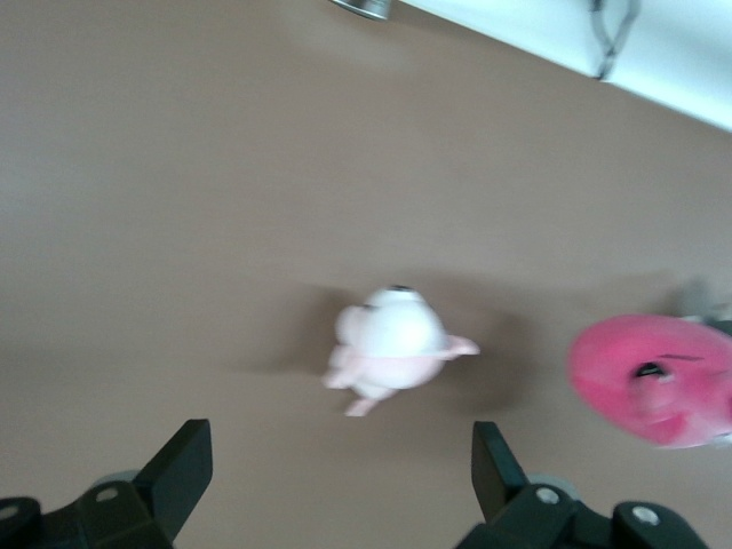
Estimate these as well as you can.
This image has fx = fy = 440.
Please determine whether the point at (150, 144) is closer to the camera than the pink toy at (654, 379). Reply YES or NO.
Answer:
NO
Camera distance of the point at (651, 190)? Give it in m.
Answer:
0.76m
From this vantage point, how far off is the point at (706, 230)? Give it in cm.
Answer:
80cm
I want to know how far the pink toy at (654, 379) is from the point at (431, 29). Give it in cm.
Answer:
53cm
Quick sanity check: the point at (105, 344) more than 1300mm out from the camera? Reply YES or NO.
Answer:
NO
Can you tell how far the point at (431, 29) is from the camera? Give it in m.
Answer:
0.63m
